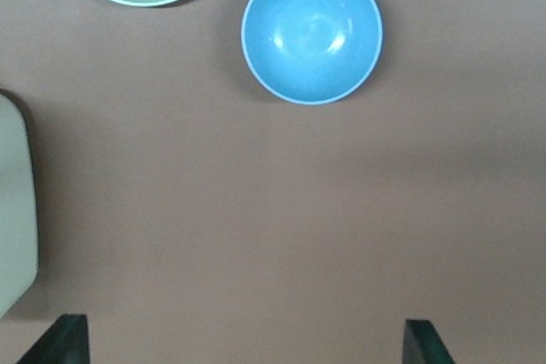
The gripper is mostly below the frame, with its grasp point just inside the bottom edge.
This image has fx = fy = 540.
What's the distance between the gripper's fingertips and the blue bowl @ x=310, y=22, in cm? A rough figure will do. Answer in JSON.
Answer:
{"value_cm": 44}
